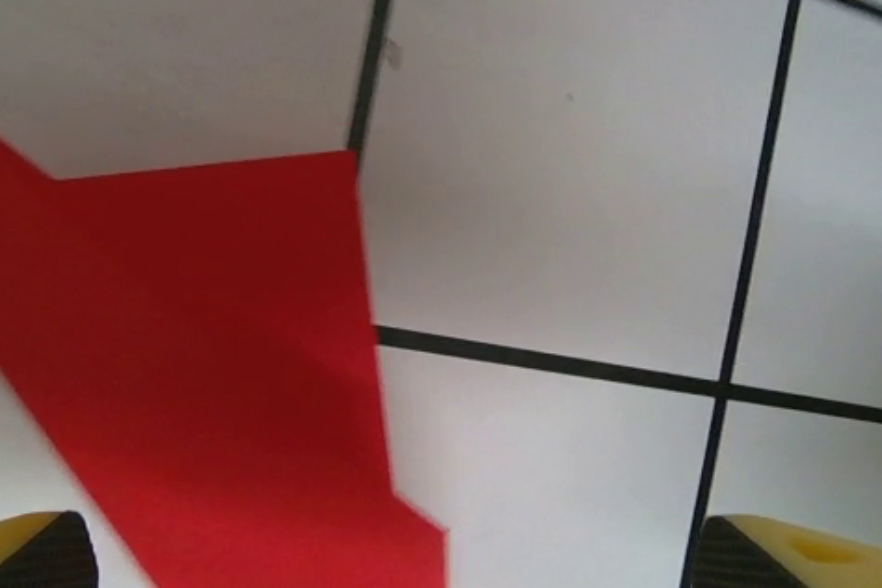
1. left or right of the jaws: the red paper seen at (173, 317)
The answer is left.
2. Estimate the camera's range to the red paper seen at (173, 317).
The depth is 5.4 inches.
